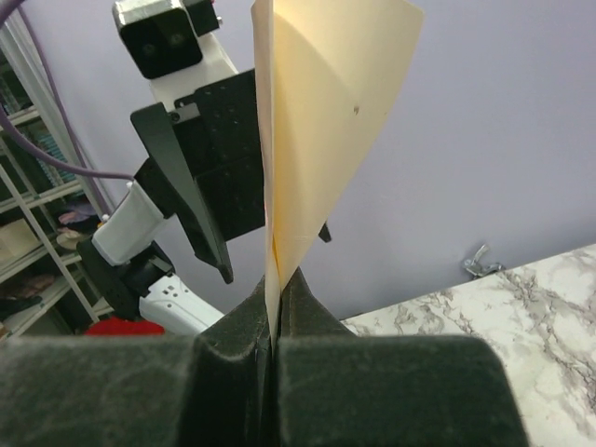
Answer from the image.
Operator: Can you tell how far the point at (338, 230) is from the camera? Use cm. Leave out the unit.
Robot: 73.2
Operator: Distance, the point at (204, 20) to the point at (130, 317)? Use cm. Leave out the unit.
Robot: 44.0
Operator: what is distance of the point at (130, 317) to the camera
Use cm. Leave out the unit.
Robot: 52.5
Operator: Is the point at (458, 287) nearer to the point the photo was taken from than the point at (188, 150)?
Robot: nope
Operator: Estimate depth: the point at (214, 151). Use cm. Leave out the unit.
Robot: 23.9
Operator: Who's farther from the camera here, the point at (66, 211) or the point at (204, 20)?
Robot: point at (66, 211)
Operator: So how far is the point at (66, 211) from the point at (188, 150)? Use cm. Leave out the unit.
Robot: 247.6
